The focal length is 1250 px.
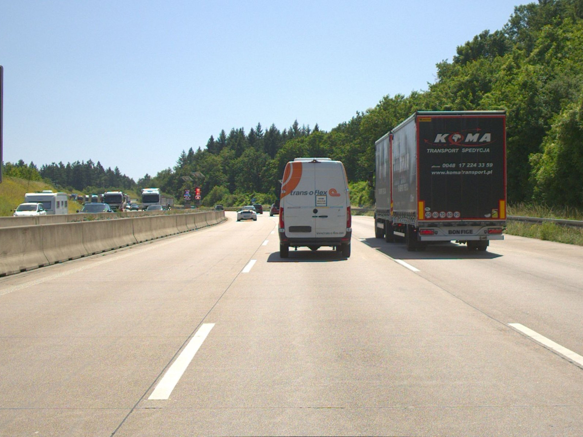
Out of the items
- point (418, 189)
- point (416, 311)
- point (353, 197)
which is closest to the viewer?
point (416, 311)

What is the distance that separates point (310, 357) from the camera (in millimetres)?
12412

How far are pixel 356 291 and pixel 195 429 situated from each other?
13.1 metres

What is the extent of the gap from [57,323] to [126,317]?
1191 mm

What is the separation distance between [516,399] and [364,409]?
128cm

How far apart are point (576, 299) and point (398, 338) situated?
628cm

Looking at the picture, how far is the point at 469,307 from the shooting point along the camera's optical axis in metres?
18.1

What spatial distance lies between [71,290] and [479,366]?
11905mm

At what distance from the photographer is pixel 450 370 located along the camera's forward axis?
11.4 m

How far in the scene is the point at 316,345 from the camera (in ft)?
44.1

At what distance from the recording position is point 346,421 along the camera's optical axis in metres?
8.79

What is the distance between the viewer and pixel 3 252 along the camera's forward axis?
2613 cm

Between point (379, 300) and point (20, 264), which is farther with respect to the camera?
point (20, 264)

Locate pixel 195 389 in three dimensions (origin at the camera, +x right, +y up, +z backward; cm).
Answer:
(-79, -140, -1032)

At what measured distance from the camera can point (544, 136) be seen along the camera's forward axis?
2900 inches

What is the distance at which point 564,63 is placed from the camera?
76126mm

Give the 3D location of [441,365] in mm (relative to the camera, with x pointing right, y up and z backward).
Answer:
(1411, -1379, -11758)

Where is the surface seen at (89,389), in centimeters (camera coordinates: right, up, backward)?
(-168, -142, -1041)

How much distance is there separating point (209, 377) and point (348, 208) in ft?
68.5

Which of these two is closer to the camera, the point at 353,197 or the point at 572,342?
the point at 572,342

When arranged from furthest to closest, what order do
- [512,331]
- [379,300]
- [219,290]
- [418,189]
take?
[418,189] → [219,290] → [379,300] → [512,331]

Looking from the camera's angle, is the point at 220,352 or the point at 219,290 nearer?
the point at 220,352

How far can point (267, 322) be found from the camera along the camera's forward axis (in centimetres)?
1596
